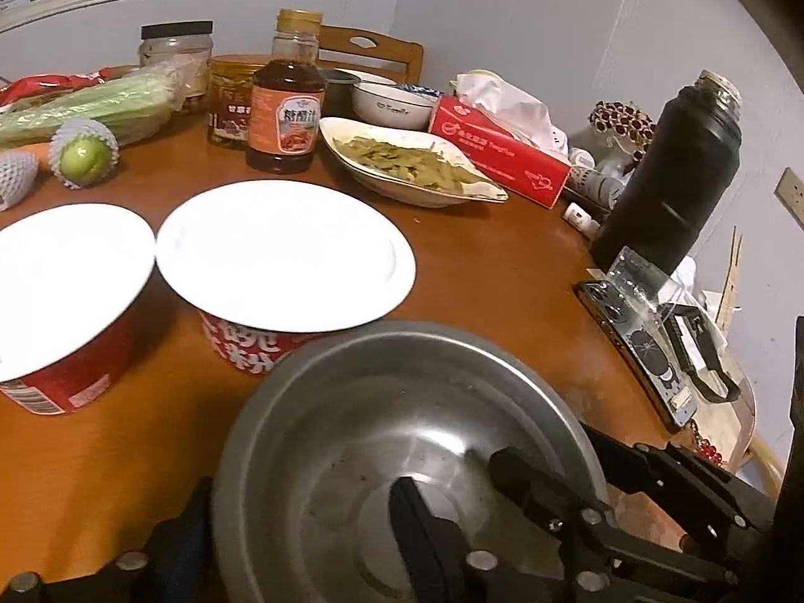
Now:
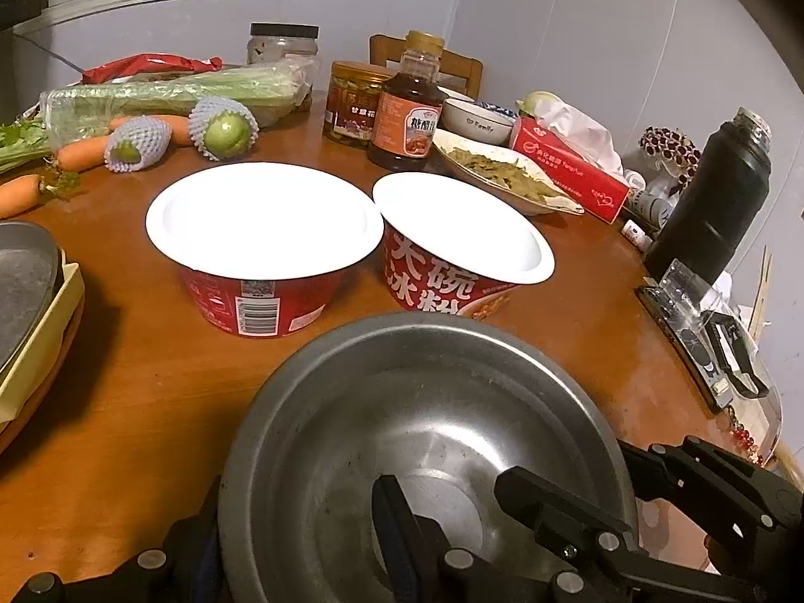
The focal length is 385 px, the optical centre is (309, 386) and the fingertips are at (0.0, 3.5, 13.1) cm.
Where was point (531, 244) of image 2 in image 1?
[389, 250]
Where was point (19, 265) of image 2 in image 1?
out of view
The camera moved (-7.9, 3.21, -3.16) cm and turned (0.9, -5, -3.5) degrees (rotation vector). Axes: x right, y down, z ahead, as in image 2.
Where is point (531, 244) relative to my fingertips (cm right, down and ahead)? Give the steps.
In image 1: (389, 250)
Lens distortion: too large to triangulate
Depth ≈ 19.0 cm
Right of the camera ≈ 13.2 cm
Down from the camera ≈ -8.4 cm
From the fingertips = (right, down, depth) − fingertips = (13.2, -8.4, 19.0) − (0.0, 3.5, 13.1) = (13.2, -11.9, 5.9) cm
Is that point where the fingertips would close? no
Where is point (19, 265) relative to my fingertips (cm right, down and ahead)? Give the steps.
In image 1: out of view, so can't triangulate
Depth ≈ 15.6 cm
Right of the camera ≈ -15.6 cm
Down from the camera ≈ -6.5 cm
From the fingertips = (right, down, depth) − fingertips = (-15.6, -6.5, 15.6) − (0.0, 3.5, 13.1) = (-15.6, -10.0, 2.5) cm
Is that point where the fingertips would close? no
